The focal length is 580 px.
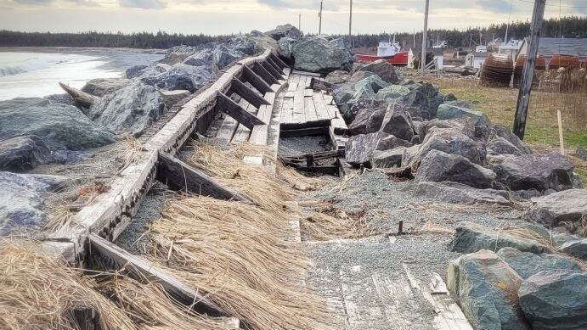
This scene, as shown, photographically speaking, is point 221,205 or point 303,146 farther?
point 303,146

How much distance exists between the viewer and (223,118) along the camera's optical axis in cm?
942

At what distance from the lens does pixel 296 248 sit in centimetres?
446

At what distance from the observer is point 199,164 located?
19.9 ft

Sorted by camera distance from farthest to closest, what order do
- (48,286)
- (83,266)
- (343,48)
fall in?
(343,48)
(83,266)
(48,286)

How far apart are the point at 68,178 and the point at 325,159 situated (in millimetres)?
4512

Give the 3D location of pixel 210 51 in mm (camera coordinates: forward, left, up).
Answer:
(17725, 2528, 3456)

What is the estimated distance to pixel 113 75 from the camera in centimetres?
1786

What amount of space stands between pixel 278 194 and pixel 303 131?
15.8 ft

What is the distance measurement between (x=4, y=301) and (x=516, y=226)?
3777 millimetres

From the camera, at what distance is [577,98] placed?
2115cm

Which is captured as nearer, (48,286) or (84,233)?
(48,286)

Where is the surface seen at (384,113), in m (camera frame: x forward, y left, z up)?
(9.69, -1.51, 0.86)

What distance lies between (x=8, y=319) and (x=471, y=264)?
2.59 metres

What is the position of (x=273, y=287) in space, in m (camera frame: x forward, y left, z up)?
(3.70, 0.12, -0.78)

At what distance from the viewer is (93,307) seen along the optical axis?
257 centimetres

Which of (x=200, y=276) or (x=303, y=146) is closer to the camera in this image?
(x=200, y=276)

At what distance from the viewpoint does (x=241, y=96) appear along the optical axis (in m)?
10.9

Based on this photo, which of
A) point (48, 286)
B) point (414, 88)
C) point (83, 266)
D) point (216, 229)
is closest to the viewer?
point (48, 286)

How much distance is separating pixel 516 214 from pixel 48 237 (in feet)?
13.4

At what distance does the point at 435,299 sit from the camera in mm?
3664

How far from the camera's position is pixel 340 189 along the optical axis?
6.41 metres

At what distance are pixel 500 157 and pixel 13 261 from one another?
6486 millimetres
